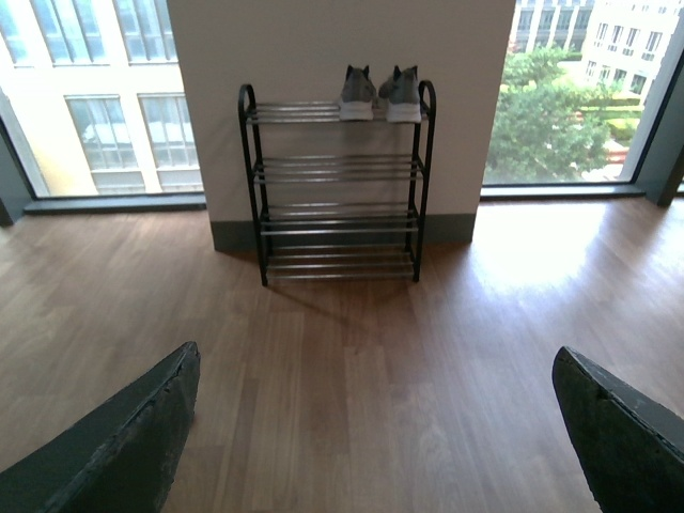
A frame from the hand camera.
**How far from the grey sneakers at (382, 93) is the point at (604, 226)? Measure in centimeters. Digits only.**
104.2

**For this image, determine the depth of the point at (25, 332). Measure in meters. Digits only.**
1.056

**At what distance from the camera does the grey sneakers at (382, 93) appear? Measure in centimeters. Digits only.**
111.4

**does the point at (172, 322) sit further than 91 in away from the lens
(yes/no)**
no

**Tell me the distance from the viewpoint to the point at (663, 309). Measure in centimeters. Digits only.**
115.9

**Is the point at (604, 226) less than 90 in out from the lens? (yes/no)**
yes

